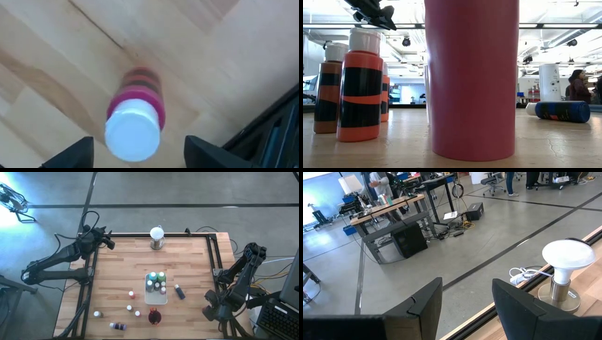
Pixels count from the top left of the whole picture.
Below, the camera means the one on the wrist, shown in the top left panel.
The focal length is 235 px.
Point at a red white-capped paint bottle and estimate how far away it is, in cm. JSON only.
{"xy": [136, 117], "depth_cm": 11.2}
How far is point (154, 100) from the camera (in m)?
0.128
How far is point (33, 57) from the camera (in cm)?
20.5
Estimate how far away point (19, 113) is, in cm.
22.6
